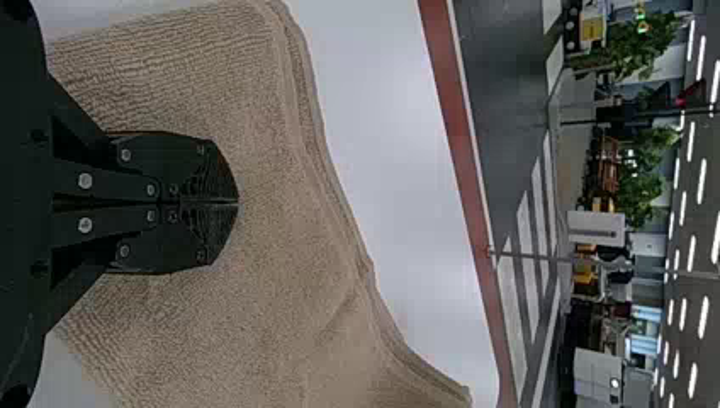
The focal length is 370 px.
Along the camera's viewing axis, the spot at x=605, y=327 is 8.1 metres out.
The direct distance between the spot at x=637, y=164 and the spot at x=605, y=327 works out to 4.4 metres.
The depth of the spot at x=535, y=344 is 5.2 metres.
Relative to the camera, the spot at x=568, y=92 sits at a depth of 6.8 metres.
The z-distance from the camera to the spot at x=478, y=347 is 0.6 metres.
In the depth comparison of the spot at x=658, y=260 and the spot at x=384, y=271, the closer one is the spot at x=384, y=271.
